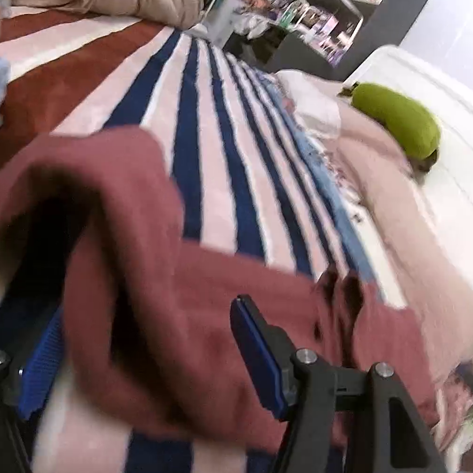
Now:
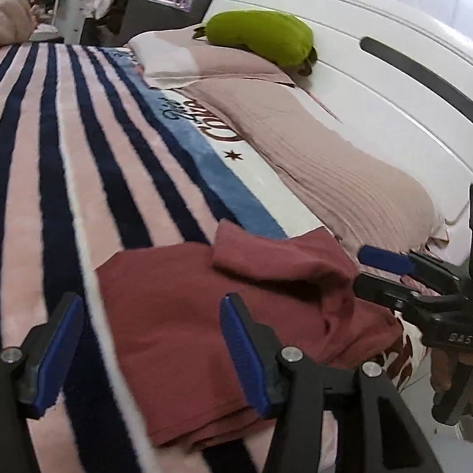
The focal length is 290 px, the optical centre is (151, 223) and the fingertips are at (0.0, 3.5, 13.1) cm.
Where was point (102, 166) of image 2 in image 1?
[272, 178]
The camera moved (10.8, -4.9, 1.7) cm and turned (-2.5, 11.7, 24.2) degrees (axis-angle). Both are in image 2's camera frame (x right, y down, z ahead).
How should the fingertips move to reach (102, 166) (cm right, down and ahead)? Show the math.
Match in image 1: (272, 178)
Lens distortion: too large to triangulate
Estimated depth ≈ 36.1 cm
Right of the camera ≈ -6.2 cm
Down from the camera ≈ -7.3 cm
From the fingertips = (right, down, depth) - fingertips = (-6.2, -7.3, 36.1) - (0.0, 3.5, 13.1) = (-6.2, -10.8, 23.0) cm
Between the fingers? no
